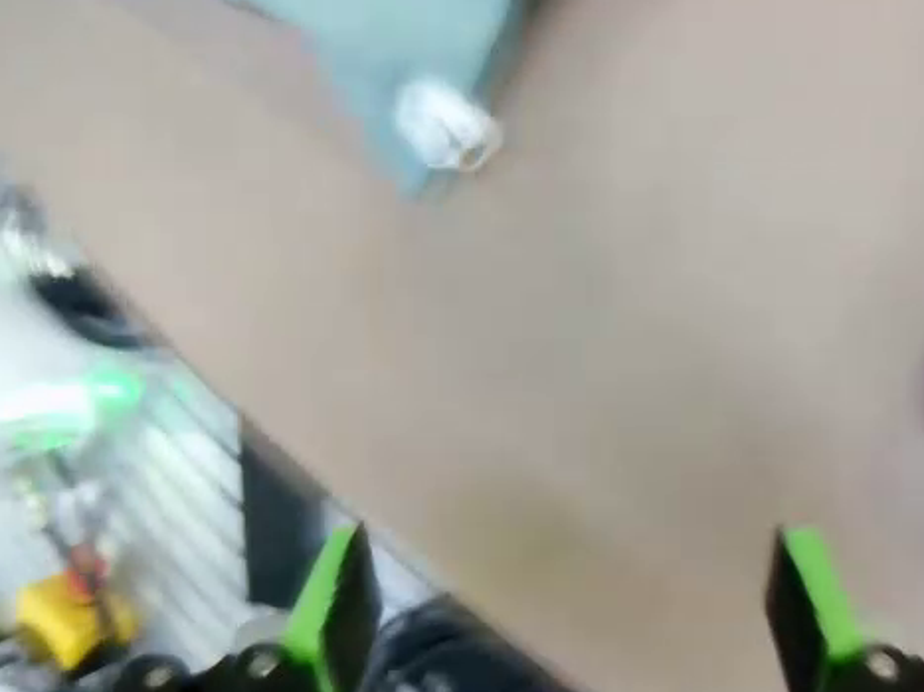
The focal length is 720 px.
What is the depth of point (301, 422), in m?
0.280
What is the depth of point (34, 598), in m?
0.442
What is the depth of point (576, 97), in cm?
24.1
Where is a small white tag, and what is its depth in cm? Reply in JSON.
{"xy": [444, 125], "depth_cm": 22.9}
